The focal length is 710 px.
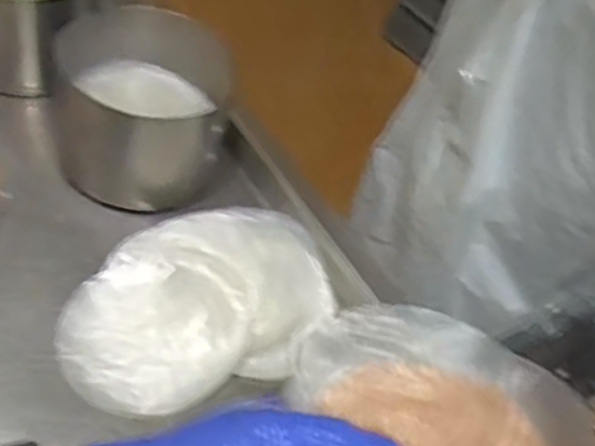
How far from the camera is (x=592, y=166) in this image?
0.66m

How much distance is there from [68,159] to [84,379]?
203 millimetres

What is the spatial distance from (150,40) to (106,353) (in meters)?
0.28

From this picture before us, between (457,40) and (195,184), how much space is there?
313 millimetres

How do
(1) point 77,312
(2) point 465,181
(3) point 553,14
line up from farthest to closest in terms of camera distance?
(2) point 465,181 > (3) point 553,14 > (1) point 77,312

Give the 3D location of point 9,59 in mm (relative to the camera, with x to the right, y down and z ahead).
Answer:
(-289, -164, 692)

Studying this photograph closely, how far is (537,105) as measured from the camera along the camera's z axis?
2.254 feet

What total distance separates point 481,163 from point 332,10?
1.54 metres

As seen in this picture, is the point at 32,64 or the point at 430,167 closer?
the point at 32,64

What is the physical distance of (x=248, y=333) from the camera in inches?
21.11

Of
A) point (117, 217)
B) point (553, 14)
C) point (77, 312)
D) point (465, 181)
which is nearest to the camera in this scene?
point (77, 312)

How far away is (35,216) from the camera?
577 mm

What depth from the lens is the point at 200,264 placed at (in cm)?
56.1

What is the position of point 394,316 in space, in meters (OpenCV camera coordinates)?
(0.042, 0.043, 0.324)

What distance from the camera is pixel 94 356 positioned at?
516 millimetres

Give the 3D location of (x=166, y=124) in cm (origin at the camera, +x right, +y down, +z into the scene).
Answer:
(-10.6, -7.8, 56.8)

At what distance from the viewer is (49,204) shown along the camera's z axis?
1.937 ft

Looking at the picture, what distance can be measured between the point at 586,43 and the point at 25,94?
49.1 centimetres

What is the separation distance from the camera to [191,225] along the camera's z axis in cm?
58.7

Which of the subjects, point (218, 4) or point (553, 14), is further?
point (218, 4)

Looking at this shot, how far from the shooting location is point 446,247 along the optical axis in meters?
0.75

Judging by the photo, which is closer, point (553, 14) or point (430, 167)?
point (553, 14)

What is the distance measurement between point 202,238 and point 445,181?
0.29 m
